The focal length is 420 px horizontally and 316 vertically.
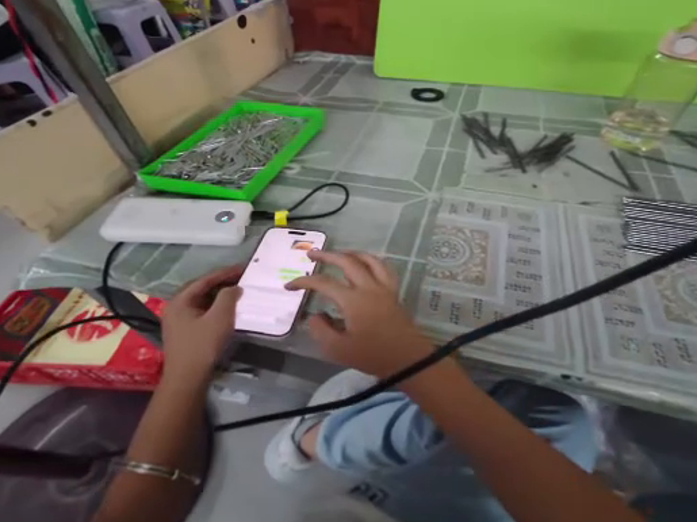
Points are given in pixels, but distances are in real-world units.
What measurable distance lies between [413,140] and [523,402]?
490 mm

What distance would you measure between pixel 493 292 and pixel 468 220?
11.7cm

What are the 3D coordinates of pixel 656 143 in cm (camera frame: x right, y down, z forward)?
(46.0, -23.0, 58.2)

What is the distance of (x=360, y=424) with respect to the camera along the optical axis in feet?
2.377

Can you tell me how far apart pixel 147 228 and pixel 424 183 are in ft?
1.091

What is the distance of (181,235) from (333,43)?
652 mm

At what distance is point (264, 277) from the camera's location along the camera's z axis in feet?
1.438

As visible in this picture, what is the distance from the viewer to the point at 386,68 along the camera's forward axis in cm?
71.8

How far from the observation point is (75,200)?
494mm

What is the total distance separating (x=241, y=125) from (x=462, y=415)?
54.0 centimetres

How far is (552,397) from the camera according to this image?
639mm

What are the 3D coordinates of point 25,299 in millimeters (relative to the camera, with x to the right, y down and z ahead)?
(-855, 117, 1214)

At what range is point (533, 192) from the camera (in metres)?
0.521

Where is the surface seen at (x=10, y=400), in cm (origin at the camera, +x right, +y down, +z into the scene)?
(-75.8, 39.1, 110.6)

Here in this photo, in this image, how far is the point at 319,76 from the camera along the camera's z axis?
2.450 ft

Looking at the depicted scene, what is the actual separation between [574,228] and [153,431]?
18.16 inches

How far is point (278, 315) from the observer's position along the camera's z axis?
409 mm

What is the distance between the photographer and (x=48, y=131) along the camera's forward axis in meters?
0.419
